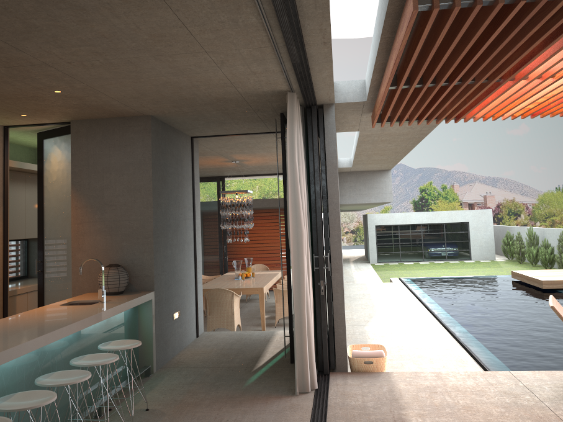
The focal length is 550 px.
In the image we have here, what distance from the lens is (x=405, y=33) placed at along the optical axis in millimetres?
3275

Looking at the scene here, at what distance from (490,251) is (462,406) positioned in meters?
27.5

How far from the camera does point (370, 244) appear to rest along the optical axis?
3122cm

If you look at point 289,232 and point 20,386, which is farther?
point 289,232

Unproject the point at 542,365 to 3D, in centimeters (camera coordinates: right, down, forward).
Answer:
(333, 196, 722)

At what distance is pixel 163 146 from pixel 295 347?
3041 millimetres

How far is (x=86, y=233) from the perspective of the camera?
21.2ft

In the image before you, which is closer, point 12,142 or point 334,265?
point 334,265

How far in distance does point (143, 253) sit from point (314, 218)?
202 centimetres

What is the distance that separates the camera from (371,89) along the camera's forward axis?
5565mm

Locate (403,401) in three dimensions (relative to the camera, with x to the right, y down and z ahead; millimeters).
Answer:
(1101, 1714, 5104)

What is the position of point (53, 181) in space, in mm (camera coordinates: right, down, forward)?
(-2923, -378, 6981)

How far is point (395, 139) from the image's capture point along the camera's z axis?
30.9ft

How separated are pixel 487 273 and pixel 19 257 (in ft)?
65.5

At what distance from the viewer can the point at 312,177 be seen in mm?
6138

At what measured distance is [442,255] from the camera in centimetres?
3094

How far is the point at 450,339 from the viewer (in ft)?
28.9

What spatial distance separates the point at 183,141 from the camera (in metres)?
7.73

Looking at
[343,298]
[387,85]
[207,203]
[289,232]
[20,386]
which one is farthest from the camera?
[207,203]

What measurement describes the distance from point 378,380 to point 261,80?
3.26 m

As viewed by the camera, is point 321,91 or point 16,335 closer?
point 16,335

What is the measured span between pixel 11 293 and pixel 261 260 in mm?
12399

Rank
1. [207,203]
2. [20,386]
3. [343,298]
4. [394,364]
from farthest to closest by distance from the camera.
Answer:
1. [207,203]
2. [394,364]
3. [343,298]
4. [20,386]
